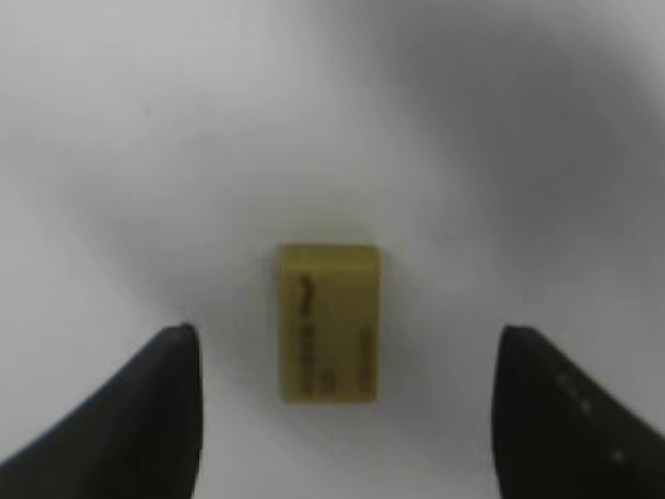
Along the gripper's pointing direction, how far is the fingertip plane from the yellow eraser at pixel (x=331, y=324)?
I'd say 2.9 centimetres.
